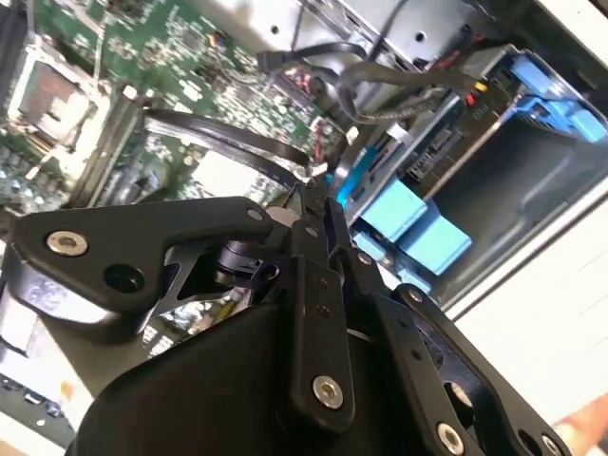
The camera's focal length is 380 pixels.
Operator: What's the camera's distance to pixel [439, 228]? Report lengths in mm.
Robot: around 190 millimeters
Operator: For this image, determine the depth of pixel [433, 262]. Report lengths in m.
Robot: around 0.196 meters
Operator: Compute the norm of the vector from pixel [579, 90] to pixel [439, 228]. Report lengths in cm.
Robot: around 8.3 centimeters
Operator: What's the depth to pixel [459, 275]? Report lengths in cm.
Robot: around 20.9 centimeters
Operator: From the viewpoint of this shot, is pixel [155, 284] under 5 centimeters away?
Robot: no
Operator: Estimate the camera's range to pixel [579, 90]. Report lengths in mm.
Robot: around 158 millimeters
